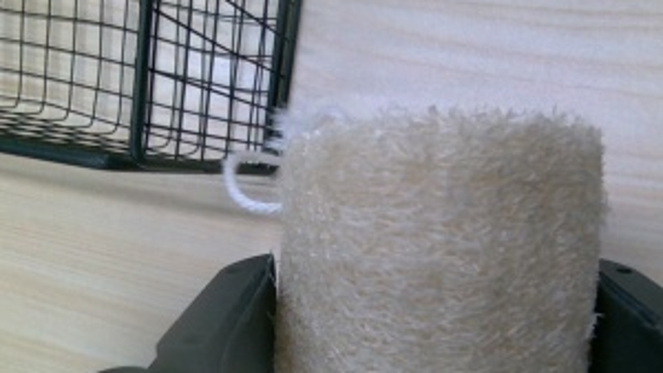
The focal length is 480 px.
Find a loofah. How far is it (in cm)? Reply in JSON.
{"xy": [443, 201], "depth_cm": 6.7}
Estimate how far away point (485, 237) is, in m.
0.07
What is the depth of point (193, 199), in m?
0.20
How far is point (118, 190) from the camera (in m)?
0.20
